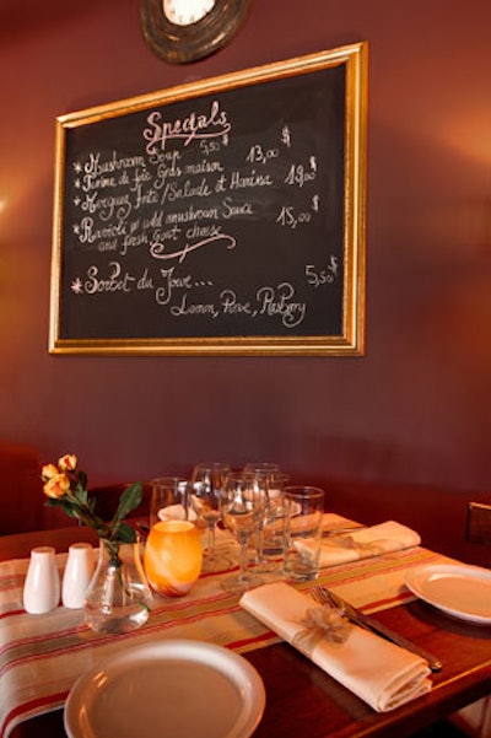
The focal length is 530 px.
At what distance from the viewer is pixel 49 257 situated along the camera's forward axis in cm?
273

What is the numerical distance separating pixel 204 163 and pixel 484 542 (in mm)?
1822

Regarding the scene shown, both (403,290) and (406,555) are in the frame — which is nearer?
(406,555)

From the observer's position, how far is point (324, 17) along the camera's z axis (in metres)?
2.09

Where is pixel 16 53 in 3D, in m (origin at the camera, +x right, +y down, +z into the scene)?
(-1.22, -1.68, 2.85)

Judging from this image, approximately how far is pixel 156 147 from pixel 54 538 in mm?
1807

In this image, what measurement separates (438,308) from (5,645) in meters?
1.62

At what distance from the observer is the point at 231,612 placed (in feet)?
3.00

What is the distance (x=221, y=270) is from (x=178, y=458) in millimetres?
844

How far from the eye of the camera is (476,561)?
5.97 feet

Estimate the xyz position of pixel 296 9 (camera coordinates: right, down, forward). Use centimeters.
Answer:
(20, -144, 214)

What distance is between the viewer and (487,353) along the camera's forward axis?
1.80m

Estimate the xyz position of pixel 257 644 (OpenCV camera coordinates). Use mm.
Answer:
(18, 420, 815)

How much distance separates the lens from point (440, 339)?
1.87 m

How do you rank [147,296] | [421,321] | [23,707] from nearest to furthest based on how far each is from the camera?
[23,707]
[421,321]
[147,296]

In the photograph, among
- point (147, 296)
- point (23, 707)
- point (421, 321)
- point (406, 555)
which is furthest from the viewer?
point (147, 296)

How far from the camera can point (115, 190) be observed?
252 centimetres

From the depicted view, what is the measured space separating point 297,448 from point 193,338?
2.14ft

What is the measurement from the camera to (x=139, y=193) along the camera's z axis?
2.47m

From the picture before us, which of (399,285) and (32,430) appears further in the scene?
(32,430)

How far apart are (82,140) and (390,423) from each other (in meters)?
1.99

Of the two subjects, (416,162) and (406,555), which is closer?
(406,555)

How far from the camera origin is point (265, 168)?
7.13ft
